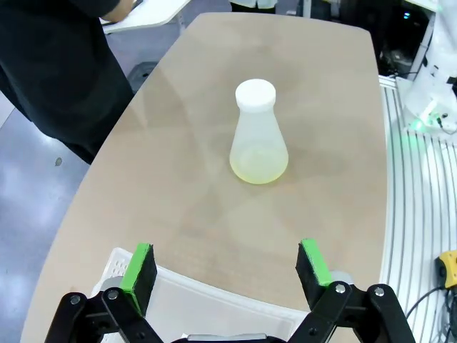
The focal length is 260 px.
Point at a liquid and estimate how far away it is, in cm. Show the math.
Position in the image: (259, 163)
Opposite edges: (230, 163), (287, 163)
Apparent span = 287 − 230 = 57 px
True span ≈ 9.7 cm
Depth = focal length × true span / apparent span = 260 × 9.7 / 57 = 44.2 cm
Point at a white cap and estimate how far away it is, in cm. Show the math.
Position in the image: (255, 94)
Opposite edges: (235, 95), (275, 95)
Apparent span = 275 − 235 = 40 px
True span ≈ 5.0 cm
Depth = focal length × true span / apparent span = 260 × 5.0 / 40 = 32.5 cm
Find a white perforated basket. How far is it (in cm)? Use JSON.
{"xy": [188, 306], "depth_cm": 35.7}
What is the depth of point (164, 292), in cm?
37.1
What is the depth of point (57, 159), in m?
1.581
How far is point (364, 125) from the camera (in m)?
0.481
